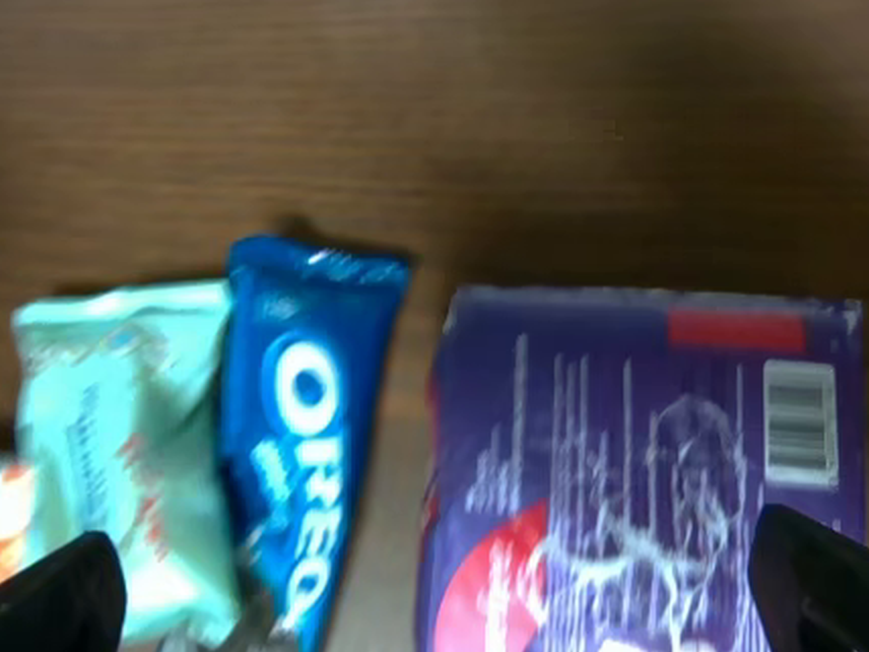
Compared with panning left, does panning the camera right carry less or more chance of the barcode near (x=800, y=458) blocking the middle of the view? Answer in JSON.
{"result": "more"}
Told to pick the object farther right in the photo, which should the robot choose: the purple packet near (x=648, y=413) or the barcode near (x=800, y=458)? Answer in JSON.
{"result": "the barcode"}
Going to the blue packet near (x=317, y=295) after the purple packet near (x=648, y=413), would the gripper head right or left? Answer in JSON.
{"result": "left"}
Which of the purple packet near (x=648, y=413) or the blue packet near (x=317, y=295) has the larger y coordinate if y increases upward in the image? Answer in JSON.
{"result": "the blue packet"}
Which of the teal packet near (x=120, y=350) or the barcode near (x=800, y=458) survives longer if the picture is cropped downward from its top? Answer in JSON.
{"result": "the barcode"}
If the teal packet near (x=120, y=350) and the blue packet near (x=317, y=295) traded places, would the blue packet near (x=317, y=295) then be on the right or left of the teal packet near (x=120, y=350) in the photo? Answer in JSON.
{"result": "left"}
